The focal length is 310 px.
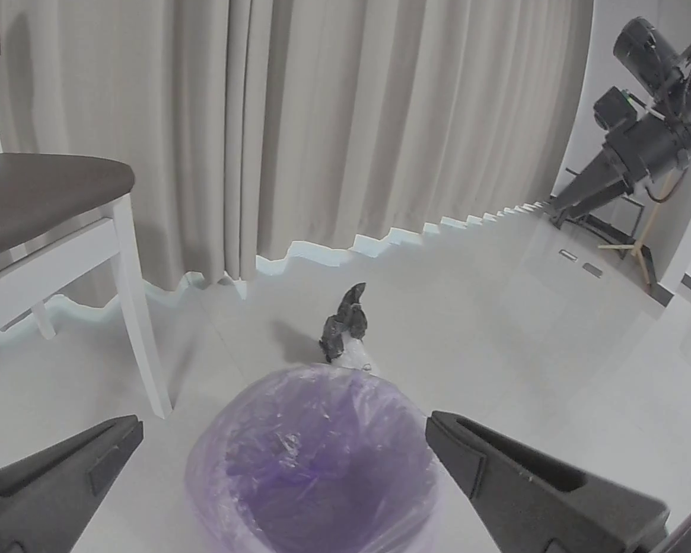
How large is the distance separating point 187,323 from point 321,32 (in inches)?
31.59

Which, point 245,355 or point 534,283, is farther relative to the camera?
point 534,283

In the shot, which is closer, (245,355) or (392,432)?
(392,432)

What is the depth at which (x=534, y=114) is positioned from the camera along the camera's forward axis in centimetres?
167.0

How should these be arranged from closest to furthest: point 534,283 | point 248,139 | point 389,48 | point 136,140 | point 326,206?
point 136,140 < point 248,139 < point 389,48 < point 326,206 < point 534,283

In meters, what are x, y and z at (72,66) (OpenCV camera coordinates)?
(-0.467, -0.388, 0.336)

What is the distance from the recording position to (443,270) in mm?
1172

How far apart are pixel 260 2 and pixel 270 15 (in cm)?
4.1

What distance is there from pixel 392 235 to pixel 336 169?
509 mm

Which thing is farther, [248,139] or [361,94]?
[361,94]

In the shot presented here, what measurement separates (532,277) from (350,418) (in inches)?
49.92

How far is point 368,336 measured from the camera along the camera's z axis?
0.79 meters

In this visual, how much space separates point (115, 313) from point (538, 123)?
7.998ft

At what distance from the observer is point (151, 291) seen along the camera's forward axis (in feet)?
2.40

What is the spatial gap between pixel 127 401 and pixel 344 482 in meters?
0.42

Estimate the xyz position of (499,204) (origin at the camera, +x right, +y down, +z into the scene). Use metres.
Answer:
(1.001, -0.448, 1.907)

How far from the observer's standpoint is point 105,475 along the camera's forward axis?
5.9 centimetres

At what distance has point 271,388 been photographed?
315 mm

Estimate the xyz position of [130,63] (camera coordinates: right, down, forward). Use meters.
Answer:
(-0.387, -0.413, 0.410)

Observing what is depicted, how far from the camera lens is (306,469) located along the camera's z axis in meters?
0.36

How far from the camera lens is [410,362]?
735 mm

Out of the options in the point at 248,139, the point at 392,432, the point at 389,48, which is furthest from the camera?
the point at 389,48

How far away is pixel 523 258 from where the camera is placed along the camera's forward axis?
1463 mm
